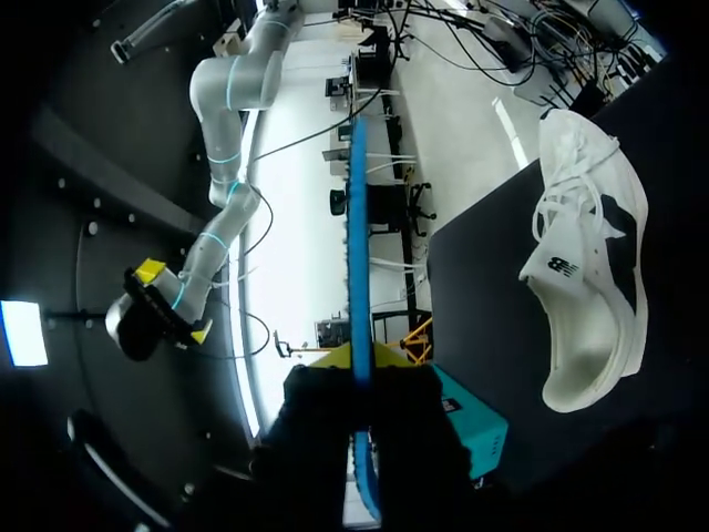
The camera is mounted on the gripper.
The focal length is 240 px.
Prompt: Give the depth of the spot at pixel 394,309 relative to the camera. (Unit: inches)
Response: Roughly 128.0 inches.

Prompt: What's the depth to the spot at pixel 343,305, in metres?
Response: Roughly 3.121 metres.

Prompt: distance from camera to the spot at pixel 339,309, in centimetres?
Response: Roughly 310.9 centimetres.

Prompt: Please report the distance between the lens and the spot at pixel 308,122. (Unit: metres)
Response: Roughly 3.446 metres.

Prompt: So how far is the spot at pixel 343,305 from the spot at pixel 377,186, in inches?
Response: Roughly 63.1 inches.

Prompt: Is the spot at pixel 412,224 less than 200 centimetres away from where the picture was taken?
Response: No.

